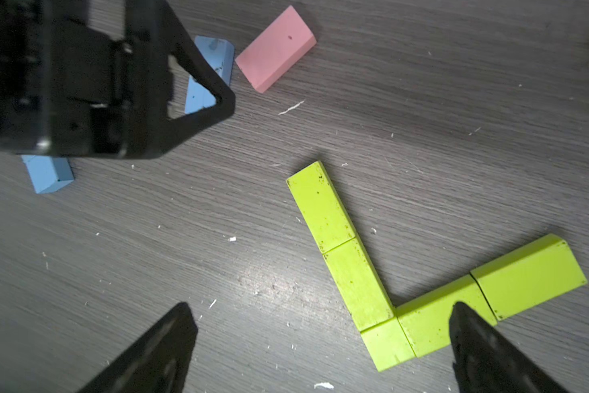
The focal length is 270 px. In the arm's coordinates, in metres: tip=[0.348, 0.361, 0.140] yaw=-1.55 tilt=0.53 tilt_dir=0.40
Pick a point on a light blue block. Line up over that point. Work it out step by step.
Light blue block: at (51, 174)
Spot straight below the gripper: (360, 237)
Error right in the picture ≈ -0.290 m
Error up in the picture ≈ 0.041 m
Picture right, in the arm's axes = (cos(yaw), sin(yaw)) = (cos(-1.55), sin(-1.55)) = (0.021, -1.000)
Picture up, in the arm's axes = (-sin(yaw), cos(yaw)) = (1.000, 0.021)
Move = error right · picture right + error up · picture up = -0.290 · (0.021, -1.000) + 0.041 · (1.000, 0.021) = (0.035, 0.291) m
Target = tip + move = (0.348, 0.361) + (0.035, 0.291) = (0.383, 0.652) m
Distance to move = √(0.035² + 0.291²) = 0.293 m
Lined up before the move (within 0.02 m)? 0.293 ≥ 0.02, so no
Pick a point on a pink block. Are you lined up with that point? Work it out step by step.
Pink block: at (281, 45)
Spot straight below the gripper: (360, 237)
Error right in the picture ≈ -0.060 m
Error up in the picture ≈ 0.137 m
Picture right, in the arm's axes = (cos(yaw), sin(yaw)) = (cos(-1.55), sin(-1.55)) = (0.021, -1.000)
Picture up, in the arm's axes = (-sin(yaw), cos(yaw)) = (1.000, 0.021)
Move = error right · picture right + error up · picture up = -0.060 · (0.021, -1.000) + 0.137 · (1.000, 0.021) = (0.136, 0.063) m
Target = tip + move = (0.348, 0.361) + (0.136, 0.063) = (0.484, 0.424) m
Distance to move = √(0.136² + 0.063²) = 0.150 m
Lined up (within 0.02 m)? 0.150 ≥ 0.02, so no
